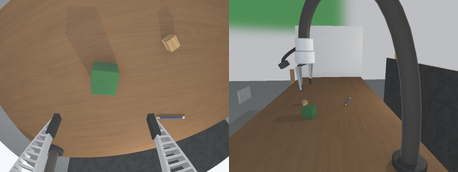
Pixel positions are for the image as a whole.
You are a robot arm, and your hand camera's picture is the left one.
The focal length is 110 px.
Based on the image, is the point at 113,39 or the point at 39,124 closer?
the point at 113,39

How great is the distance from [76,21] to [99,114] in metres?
0.248

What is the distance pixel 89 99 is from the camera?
283mm

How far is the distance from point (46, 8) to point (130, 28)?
185 mm

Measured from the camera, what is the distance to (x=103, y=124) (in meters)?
0.334

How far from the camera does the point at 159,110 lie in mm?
321

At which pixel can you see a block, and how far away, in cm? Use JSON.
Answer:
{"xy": [104, 78], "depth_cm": 20.0}

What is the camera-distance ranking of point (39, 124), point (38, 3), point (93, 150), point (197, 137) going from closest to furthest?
point (38, 3)
point (39, 124)
point (93, 150)
point (197, 137)

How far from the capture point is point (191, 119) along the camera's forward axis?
36.5cm

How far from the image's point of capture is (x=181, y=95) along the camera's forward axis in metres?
0.297

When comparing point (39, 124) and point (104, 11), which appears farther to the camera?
point (39, 124)

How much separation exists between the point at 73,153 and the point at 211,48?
0.682 meters

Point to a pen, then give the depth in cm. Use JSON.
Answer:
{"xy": [170, 117], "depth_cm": 33.3}

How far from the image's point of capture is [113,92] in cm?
21.5

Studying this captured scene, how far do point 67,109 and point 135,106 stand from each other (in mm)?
197

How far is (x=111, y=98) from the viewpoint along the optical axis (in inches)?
11.24

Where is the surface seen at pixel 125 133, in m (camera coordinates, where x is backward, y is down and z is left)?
(-0.367, 0.168, -0.039)

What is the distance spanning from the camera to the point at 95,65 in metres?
0.212

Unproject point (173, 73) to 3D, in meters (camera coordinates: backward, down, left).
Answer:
(-0.259, -0.031, -0.154)
